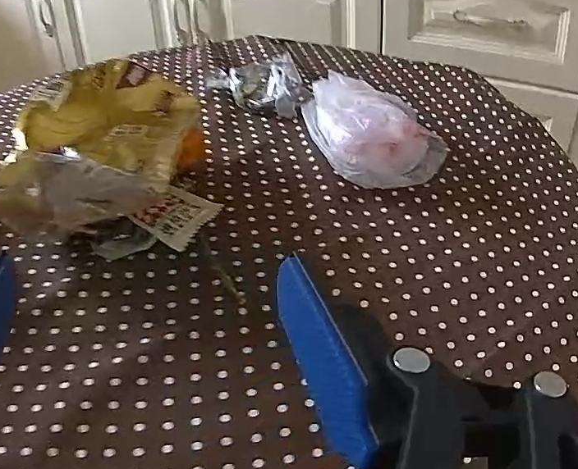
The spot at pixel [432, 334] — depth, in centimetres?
~24.1 cm

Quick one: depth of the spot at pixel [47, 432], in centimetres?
~19.1 cm

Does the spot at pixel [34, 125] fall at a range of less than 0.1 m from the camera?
no

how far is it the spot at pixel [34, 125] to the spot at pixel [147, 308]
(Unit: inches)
~4.5 in

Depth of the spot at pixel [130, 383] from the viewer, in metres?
~0.216 m

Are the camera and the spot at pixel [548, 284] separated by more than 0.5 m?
no

